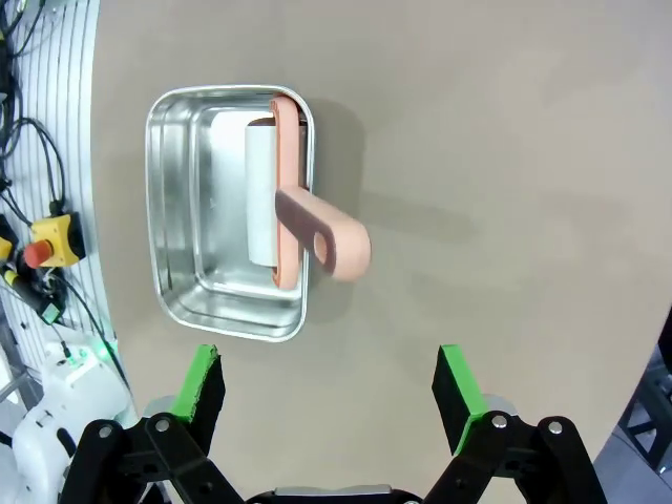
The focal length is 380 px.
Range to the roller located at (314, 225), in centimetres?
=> 16.3 centimetres
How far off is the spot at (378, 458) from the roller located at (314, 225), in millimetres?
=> 327 millimetres
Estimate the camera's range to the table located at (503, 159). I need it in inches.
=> 10.4 inches
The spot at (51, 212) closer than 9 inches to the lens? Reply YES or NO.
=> NO
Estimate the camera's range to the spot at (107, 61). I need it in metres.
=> 0.284 metres
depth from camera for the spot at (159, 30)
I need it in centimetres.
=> 26.9 centimetres
